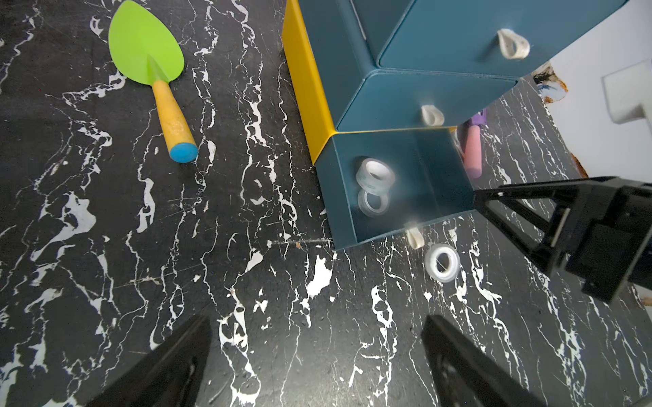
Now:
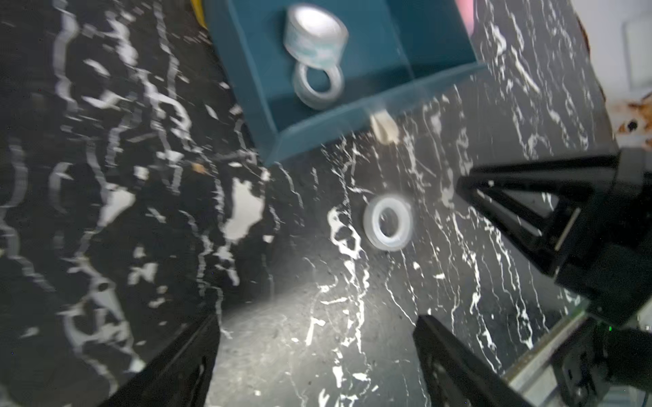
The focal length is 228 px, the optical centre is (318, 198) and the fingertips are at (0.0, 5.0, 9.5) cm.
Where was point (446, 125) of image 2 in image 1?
[461, 237]
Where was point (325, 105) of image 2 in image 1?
[377, 216]
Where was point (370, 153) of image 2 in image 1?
[403, 250]
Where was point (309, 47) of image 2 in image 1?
[372, 184]
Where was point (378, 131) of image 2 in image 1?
[411, 240]
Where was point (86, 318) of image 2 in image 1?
[228, 327]
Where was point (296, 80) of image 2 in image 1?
[360, 199]
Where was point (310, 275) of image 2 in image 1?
[356, 332]
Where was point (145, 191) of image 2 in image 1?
[269, 255]
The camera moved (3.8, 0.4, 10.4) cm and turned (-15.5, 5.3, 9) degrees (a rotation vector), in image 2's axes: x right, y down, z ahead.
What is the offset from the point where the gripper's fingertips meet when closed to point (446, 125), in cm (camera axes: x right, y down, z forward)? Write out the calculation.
Same point in image 1: (461, 237)
Lens distortion: small, but non-square pixels can throw off triangulation
Estimated depth: about 24.9 cm
Right of the camera: about 13.9 cm
Down from the camera: about -7.5 cm
From the fingertips = (right, down, depth) - fingertips = (13.9, -7.5, 24.9) - (0.0, 5.0, 9.5) = (13.9, -12.5, 15.4) cm
Between the fingers? no
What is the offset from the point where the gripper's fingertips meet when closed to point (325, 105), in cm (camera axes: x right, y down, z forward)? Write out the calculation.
Same point in image 1: (377, 216)
Lens distortion: small, but non-square pixels can throw off triangulation
Estimated depth: about 19.1 cm
Right of the camera: about 0.6 cm
Down from the camera: about -7.3 cm
From the fingertips = (right, down, depth) - fingertips = (0.6, -7.3, 19.1) - (0.0, 5.0, 9.5) = (0.6, -12.3, 9.6) cm
Between the fingers? no
